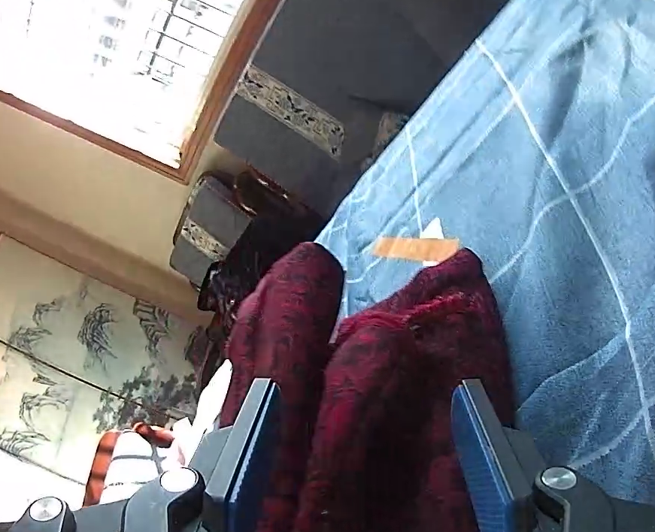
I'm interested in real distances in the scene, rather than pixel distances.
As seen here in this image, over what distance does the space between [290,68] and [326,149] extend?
285 millimetres

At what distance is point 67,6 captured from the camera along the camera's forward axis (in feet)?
4.848

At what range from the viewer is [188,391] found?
2.212m

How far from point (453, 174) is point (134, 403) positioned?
7.108 ft

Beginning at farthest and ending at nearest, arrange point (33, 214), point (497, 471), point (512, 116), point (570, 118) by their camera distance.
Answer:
point (33, 214) > point (512, 116) > point (570, 118) > point (497, 471)

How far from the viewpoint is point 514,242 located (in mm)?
247

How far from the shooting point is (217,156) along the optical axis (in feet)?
5.783

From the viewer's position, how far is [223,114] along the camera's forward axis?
4.797 feet

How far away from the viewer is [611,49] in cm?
21.9

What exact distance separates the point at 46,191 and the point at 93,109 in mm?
546

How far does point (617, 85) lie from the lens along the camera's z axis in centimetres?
20.7

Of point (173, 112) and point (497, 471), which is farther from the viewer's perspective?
point (173, 112)

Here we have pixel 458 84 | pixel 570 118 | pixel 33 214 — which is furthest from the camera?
pixel 33 214

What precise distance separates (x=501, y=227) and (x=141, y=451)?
1.832 meters

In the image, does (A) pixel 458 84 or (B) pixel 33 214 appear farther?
(B) pixel 33 214

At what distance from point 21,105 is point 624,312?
7.306ft

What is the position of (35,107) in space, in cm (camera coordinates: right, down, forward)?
(-128.8, -69.2, 165.9)

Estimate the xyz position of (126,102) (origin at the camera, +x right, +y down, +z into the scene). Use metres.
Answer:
(-0.892, -0.715, 1.823)

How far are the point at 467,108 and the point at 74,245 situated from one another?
2323 mm

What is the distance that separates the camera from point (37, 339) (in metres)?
1.965

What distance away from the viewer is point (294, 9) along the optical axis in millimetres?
1146

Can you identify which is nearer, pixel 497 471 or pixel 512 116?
pixel 497 471

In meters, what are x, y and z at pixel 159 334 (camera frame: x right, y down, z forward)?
(-0.863, 0.341, 2.249)
